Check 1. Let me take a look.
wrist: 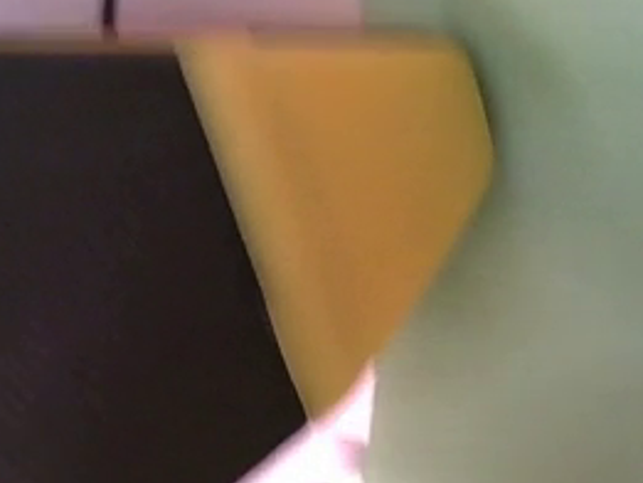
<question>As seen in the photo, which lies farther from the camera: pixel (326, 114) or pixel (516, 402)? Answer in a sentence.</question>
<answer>It would be pixel (516, 402).</answer>
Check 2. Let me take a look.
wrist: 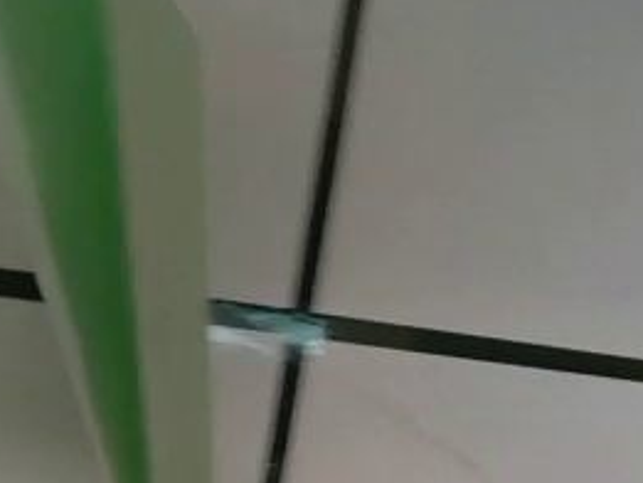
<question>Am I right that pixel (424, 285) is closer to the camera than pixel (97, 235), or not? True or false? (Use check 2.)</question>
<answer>False</answer>
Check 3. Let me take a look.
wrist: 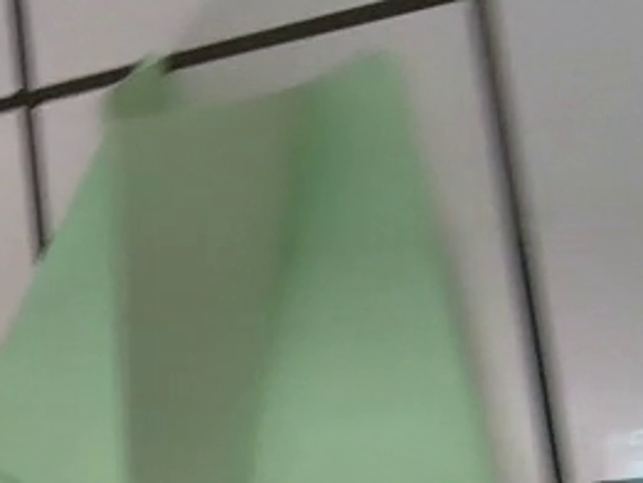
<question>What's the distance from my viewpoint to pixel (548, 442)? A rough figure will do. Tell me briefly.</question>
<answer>Roughly 0.19 m.</answer>
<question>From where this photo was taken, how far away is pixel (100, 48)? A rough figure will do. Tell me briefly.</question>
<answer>Maybe 0.22 m.</answer>
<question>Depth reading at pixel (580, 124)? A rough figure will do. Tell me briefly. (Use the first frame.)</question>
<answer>0.11 m or so.</answer>
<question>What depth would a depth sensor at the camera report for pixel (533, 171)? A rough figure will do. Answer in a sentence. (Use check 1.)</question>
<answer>Pixel (533, 171) sits about 0.11 m away.</answer>
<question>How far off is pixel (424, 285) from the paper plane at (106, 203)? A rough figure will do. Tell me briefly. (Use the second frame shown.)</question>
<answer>About 0.05 m apart.</answer>
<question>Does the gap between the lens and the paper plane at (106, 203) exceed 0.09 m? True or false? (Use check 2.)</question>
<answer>True</answer>
